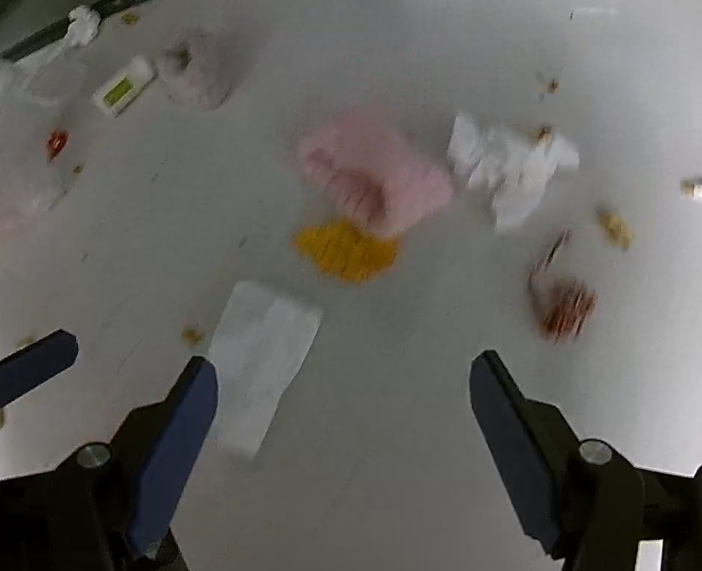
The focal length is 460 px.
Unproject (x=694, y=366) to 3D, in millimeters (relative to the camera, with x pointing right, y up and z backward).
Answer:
(207, -53, -215)

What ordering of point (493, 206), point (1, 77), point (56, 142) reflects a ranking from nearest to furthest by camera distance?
point (493, 206) → point (1, 77) → point (56, 142)

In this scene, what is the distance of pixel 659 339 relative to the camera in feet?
0.74

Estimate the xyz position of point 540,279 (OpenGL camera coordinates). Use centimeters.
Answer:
(11.2, 0.2, -25.3)

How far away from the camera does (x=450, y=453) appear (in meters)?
0.24

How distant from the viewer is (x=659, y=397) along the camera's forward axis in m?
0.22

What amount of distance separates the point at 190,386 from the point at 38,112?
0.39 meters

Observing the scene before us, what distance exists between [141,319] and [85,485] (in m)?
0.26

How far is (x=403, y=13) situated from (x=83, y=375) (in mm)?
394

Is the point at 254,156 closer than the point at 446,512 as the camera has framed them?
No

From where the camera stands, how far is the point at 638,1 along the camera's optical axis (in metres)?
0.29

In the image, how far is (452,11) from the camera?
327 millimetres

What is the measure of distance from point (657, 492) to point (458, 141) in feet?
0.74

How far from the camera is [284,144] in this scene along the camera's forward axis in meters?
0.32

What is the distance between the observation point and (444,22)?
1.066ft

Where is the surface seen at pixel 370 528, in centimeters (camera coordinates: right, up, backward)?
(1.1, -13.8, -23.3)

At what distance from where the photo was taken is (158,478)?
7.8 cm

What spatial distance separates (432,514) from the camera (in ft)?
0.75

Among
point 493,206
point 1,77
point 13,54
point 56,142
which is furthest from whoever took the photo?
point 13,54

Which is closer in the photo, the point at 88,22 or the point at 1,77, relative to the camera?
the point at 1,77

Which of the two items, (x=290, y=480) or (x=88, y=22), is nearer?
(x=290, y=480)

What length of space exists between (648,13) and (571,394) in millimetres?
339

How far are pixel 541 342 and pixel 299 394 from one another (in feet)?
0.47
